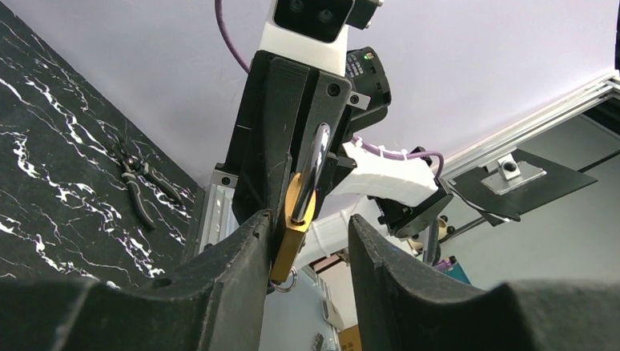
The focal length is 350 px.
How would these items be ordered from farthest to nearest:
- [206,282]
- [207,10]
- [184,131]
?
[184,131], [207,10], [206,282]

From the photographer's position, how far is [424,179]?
0.470 m

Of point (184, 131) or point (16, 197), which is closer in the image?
point (16, 197)

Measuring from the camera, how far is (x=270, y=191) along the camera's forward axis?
182 mm

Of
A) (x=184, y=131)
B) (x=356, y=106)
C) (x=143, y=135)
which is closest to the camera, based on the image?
(x=356, y=106)

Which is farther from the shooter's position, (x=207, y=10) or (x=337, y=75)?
(x=207, y=10)

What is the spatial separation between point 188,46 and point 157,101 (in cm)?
13.0

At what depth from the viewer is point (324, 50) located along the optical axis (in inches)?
8.70

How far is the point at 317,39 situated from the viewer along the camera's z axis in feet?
0.724

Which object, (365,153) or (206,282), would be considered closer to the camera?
(206,282)

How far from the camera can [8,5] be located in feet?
1.799

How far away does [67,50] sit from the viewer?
603 mm

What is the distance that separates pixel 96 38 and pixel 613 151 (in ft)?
12.338

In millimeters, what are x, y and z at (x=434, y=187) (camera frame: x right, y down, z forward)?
(174, 16, 480)

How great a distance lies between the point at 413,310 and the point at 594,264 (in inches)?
130.62

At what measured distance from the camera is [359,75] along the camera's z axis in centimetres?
29.0

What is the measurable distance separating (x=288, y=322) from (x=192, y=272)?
81.1 cm

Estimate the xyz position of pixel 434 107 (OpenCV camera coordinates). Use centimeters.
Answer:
(28.1, -15.3, 77.7)

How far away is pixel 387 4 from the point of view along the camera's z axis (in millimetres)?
620

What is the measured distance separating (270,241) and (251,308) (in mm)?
37

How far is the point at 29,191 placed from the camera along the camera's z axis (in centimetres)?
42.0

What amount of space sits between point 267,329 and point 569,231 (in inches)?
116.14

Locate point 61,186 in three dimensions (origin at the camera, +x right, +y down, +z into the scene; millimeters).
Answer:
(-334, 15, 465)
